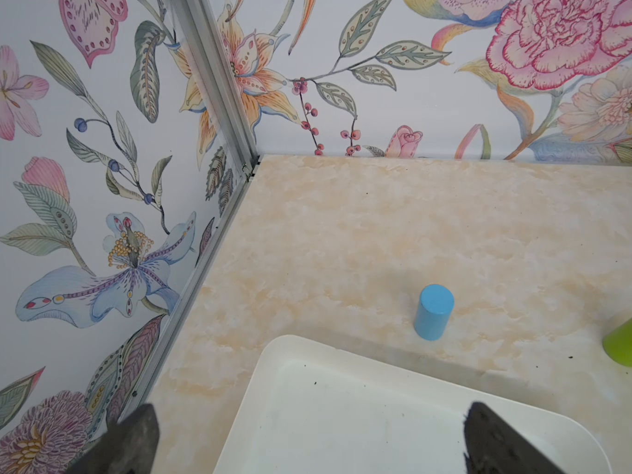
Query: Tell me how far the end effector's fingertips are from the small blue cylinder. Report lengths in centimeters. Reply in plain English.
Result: The distance from the fingertips to the small blue cylinder is 22.0 centimeters.
